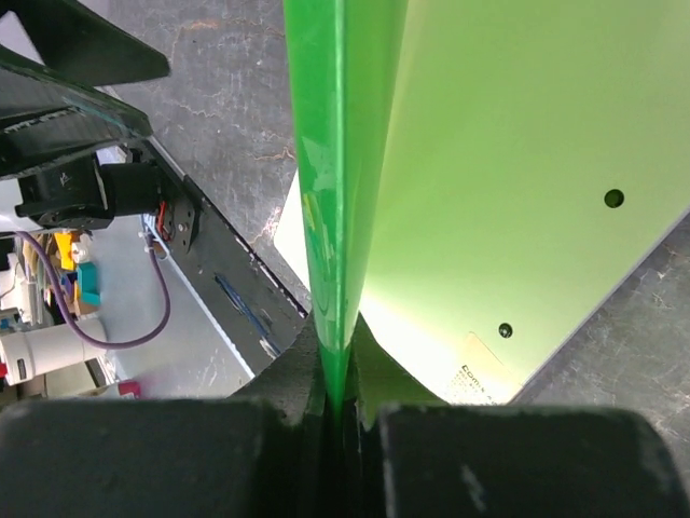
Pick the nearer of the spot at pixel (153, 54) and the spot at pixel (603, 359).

The spot at pixel (603, 359)

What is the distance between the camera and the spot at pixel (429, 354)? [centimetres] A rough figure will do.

Approximately 30 cm

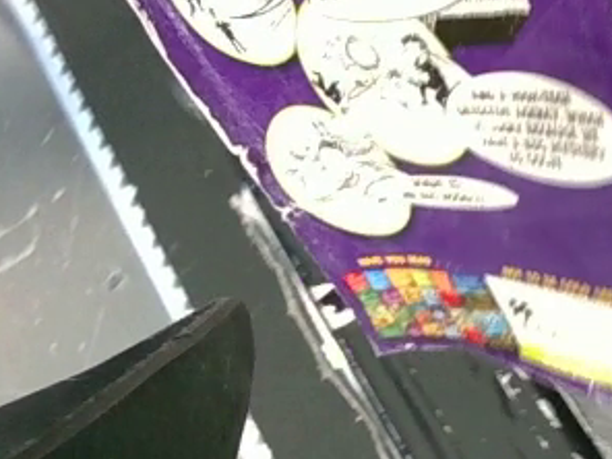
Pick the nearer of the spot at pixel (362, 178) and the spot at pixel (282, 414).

The spot at pixel (362, 178)

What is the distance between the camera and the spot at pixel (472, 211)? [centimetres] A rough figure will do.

Approximately 20 cm

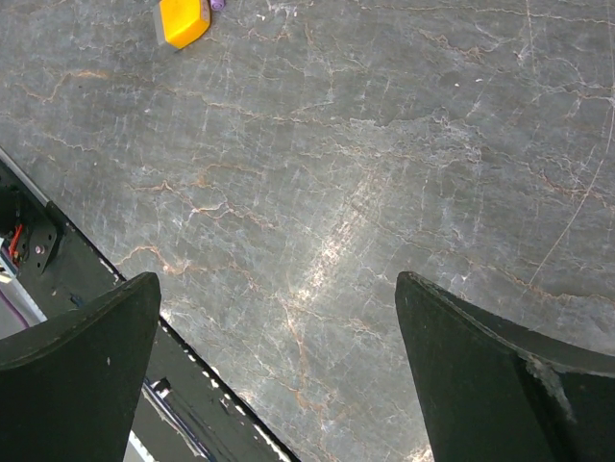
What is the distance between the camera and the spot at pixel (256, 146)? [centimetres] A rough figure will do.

Approximately 36 cm

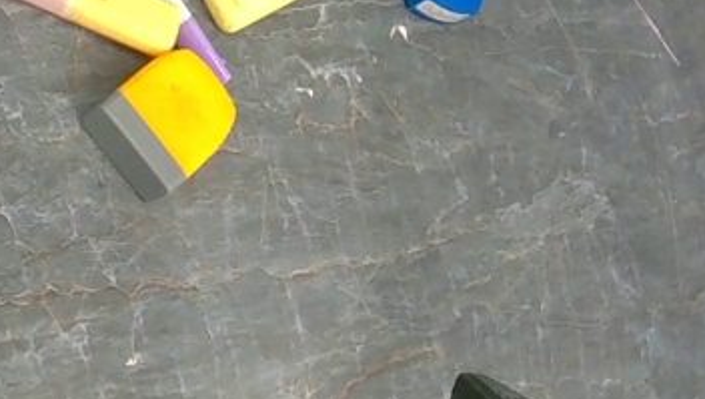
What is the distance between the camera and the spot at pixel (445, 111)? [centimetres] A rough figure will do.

Approximately 46 cm

